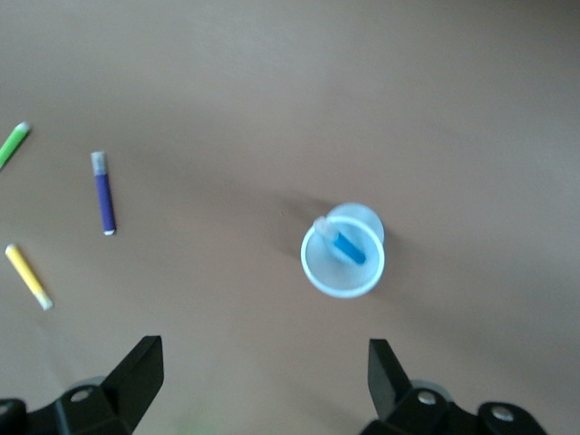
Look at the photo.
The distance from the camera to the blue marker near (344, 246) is sixteen inches.
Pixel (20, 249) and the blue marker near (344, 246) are twenty-four inches apart.
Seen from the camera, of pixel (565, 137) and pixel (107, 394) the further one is pixel (565, 137).
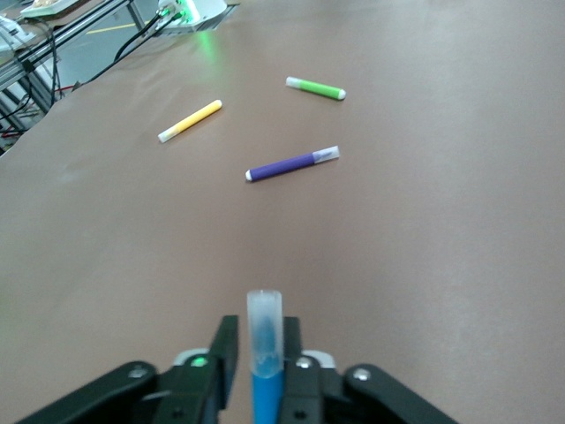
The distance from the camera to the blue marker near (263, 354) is five inches.
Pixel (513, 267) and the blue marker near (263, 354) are eleven inches apart.
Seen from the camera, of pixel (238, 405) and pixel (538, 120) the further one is pixel (538, 120).
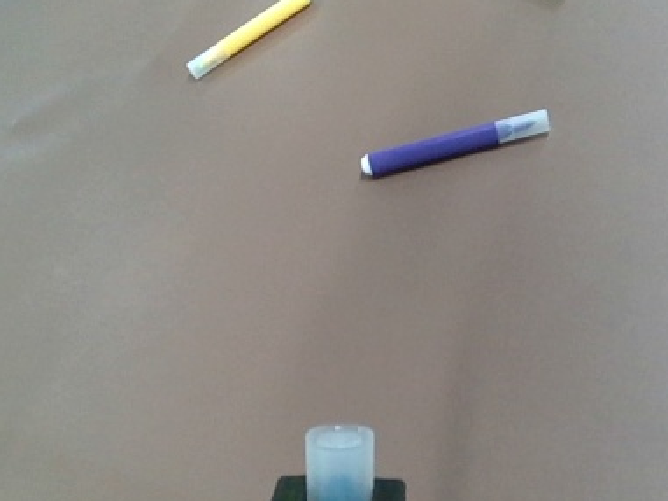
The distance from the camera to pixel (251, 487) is fifteen inches.
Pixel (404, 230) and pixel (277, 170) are five inches apart.
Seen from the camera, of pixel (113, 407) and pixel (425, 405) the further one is pixel (113, 407).
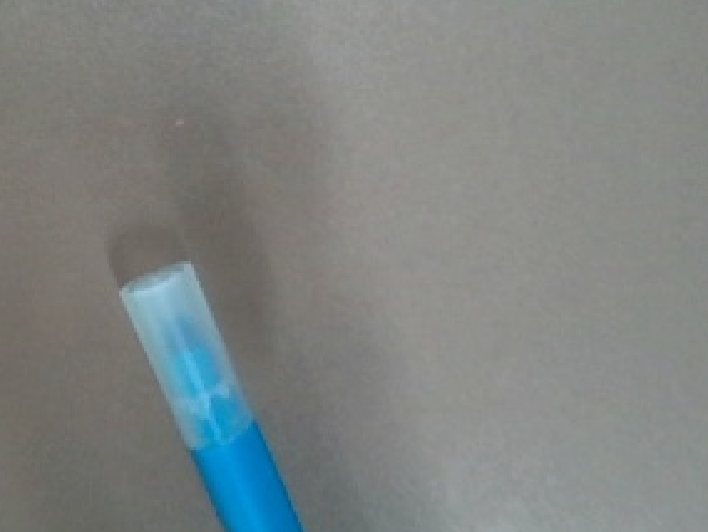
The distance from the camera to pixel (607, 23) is eight inches.
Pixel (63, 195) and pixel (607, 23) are four inches apart.
